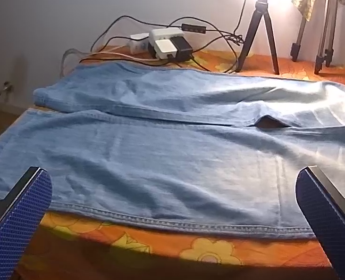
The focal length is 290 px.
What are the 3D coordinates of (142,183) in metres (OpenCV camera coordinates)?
(-0.042, 0.062, 0.408)

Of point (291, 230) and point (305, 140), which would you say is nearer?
point (291, 230)

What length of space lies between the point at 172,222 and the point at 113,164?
0.132 m

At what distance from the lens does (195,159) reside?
0.457 m

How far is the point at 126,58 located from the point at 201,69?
207 mm

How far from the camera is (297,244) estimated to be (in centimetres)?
32.5

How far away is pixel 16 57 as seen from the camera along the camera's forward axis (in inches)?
38.86

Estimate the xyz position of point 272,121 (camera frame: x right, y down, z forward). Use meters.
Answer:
(0.189, -0.031, 0.532)

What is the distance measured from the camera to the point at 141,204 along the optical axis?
38.0cm

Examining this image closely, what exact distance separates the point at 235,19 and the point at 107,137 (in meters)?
0.519

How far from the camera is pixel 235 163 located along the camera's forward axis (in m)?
0.451

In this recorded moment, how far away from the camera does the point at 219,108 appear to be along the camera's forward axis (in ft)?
1.859

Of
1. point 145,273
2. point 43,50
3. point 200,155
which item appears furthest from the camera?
point 43,50

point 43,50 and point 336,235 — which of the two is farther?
point 43,50

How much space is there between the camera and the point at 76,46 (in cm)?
90.9

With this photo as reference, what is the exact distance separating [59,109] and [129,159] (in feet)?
0.746

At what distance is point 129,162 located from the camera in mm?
448

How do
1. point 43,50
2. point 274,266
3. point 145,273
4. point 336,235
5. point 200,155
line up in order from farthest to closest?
1. point 43,50
2. point 200,155
3. point 145,273
4. point 274,266
5. point 336,235

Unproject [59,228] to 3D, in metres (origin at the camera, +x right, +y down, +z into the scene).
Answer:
(-0.142, 0.118, 0.343)

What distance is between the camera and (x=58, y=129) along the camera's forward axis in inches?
19.56

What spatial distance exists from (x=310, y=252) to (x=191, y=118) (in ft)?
1.043

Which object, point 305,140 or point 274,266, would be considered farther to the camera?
point 305,140

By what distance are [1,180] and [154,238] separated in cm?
24.9
